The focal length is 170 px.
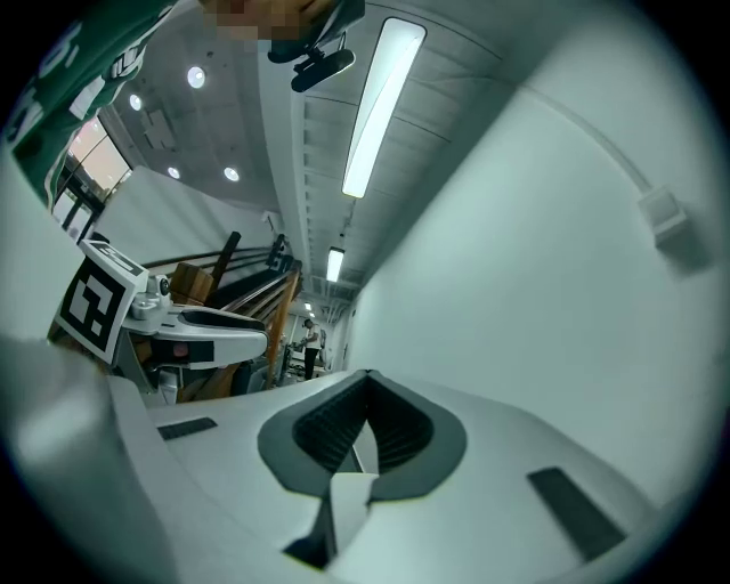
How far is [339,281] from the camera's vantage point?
3427mm

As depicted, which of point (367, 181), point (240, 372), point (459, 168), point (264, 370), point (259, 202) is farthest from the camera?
point (259, 202)

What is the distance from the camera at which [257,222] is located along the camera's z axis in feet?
10.416

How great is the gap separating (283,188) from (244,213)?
2061 millimetres

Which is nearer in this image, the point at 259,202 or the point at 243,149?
the point at 243,149

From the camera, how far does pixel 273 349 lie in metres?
2.254

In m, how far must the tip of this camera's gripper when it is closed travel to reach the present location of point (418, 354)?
0.871

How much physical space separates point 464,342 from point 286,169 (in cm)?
170.2

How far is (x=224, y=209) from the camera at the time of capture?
2139mm

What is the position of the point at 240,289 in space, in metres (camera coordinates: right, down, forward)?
(-2.491, 0.002, 2.904)

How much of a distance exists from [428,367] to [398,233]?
1404 millimetres

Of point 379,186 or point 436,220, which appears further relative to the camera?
point 379,186

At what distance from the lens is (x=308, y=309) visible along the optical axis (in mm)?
3695

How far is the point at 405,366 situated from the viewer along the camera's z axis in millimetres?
971

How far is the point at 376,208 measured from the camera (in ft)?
5.732

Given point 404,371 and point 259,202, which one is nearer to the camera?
point 404,371

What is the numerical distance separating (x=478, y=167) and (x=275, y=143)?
135.4cm

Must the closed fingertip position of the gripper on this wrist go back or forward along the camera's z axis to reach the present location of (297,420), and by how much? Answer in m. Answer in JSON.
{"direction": "back", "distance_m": 0.051}

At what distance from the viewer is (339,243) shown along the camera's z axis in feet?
8.261

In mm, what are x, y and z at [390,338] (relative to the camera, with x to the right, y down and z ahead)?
(175, 384, 1311)

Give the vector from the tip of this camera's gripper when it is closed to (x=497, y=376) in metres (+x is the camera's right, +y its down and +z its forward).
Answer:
(0.383, 0.203, 0.293)

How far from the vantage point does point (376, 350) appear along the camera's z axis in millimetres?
1545

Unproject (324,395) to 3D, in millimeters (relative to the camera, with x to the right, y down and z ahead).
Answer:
(-22, 53, 77)

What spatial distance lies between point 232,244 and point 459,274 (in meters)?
3.529

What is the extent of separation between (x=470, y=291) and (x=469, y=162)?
0.712 meters

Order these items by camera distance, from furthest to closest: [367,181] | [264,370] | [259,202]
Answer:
1. [259,202]
2. [264,370]
3. [367,181]

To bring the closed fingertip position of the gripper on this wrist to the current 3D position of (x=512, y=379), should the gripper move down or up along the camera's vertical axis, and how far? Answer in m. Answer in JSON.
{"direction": "down", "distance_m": 0.190}
